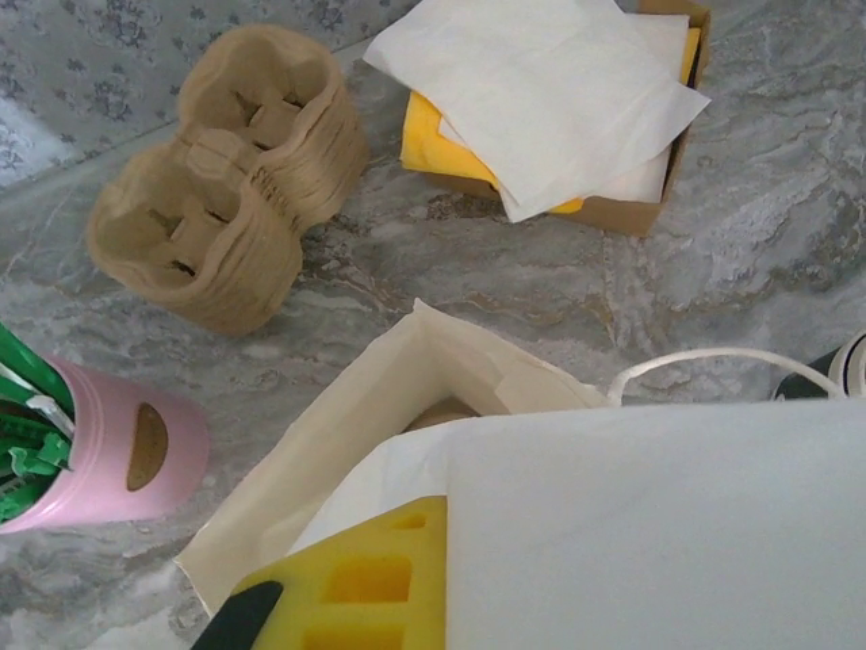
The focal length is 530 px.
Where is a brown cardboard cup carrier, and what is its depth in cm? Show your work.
Pixel: (199, 224)
Opposite edges: (158, 303), (317, 43)
Apparent span = √((317 - 158)² + (303 - 43)²) = 305 px
Real span ≈ 21.3 cm
Distance = focal length · real span / apparent span = 530 · 21.3 / 305 = 37.0 cm
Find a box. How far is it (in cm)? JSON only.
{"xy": [629, 217], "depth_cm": 44.1}
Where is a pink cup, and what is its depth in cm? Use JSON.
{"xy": [140, 440], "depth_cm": 34.5}
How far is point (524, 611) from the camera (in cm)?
5.8
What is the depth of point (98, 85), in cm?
49.2
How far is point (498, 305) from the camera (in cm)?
45.9
